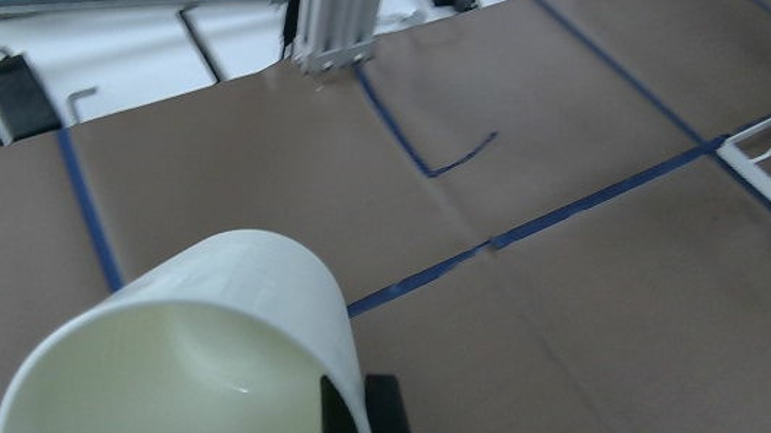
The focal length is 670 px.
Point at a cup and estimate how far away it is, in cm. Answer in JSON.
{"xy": [192, 371], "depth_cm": 20.9}
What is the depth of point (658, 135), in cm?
55.7
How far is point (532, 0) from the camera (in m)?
0.644
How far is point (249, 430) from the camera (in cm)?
20.4
